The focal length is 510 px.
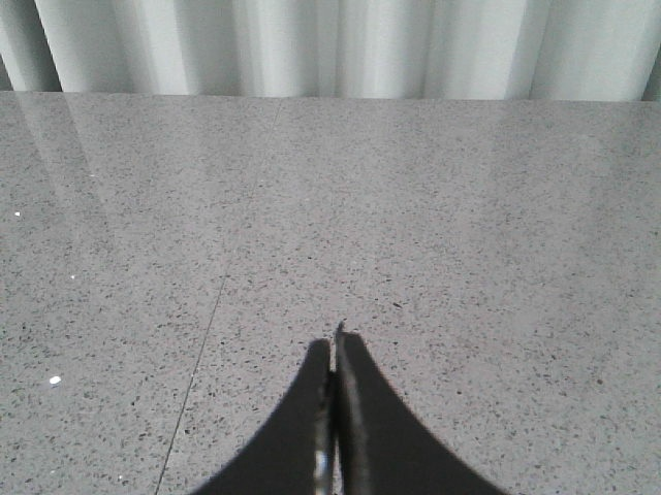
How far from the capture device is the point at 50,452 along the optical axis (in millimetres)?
262

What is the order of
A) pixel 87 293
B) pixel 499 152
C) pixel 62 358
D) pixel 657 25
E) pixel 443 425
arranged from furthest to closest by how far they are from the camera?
pixel 657 25, pixel 499 152, pixel 87 293, pixel 62 358, pixel 443 425

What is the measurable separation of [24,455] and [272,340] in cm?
14.1

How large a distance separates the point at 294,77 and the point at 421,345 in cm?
41.7

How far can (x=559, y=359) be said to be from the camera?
12.10 inches

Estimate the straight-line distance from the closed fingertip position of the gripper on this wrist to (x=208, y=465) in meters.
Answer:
0.174

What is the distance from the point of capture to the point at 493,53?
23.56 inches

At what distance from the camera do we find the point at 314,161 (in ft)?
1.656

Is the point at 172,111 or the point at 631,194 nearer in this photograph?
the point at 631,194

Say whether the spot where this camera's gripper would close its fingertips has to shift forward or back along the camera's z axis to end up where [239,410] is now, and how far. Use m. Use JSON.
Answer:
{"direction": "forward", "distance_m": 0.163}

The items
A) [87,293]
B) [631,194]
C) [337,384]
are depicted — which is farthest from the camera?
[631,194]

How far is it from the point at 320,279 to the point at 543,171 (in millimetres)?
259

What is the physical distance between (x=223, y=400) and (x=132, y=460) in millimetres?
53

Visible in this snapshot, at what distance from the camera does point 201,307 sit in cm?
34.2

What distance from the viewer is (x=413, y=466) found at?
2.61 inches

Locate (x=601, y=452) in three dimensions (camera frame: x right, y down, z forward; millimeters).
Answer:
(139, 110, 261)

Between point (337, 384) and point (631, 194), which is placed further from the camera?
point (631, 194)

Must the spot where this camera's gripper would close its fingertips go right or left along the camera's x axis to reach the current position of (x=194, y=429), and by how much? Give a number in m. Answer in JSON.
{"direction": "left", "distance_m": 0.073}

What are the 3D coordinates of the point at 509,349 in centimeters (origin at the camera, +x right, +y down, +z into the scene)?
(11.2, 7.0, 31.4)

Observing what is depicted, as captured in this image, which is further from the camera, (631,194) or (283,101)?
(283,101)

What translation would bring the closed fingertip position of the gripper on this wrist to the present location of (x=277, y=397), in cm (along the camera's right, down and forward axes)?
(-3.1, 5.9, 17.0)

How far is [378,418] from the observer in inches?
3.12

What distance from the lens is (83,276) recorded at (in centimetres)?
36.8

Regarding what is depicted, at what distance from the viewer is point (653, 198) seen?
0.449 meters

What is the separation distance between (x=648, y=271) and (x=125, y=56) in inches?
23.91

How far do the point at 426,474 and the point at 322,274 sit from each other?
0.999 feet

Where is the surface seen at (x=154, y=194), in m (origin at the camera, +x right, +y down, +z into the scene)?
(-0.154, -0.037, 0.455)
